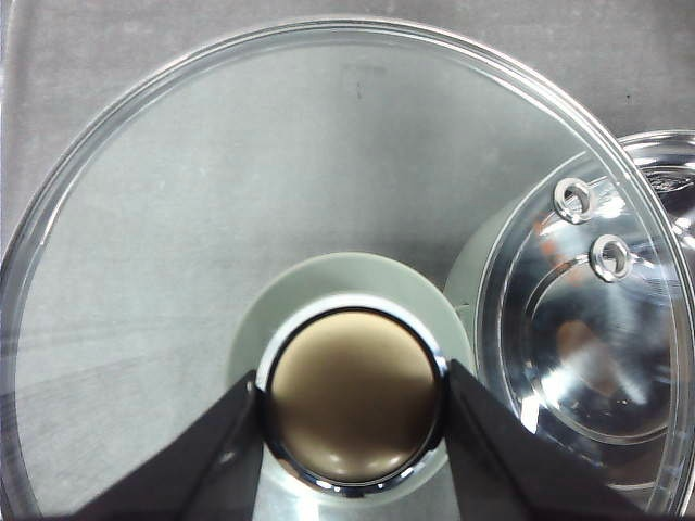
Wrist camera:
Where in the image do you see the lid knob, and how far from the camera (in centimetres)?
(353,396), 11.0 cm
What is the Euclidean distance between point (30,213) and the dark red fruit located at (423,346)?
No dark red fruit in view.
Check whether the distance from the camera to point (275,267) exceeds 81 cm.
Nope.
Point (591,137) — depth?
About 17.5 cm.
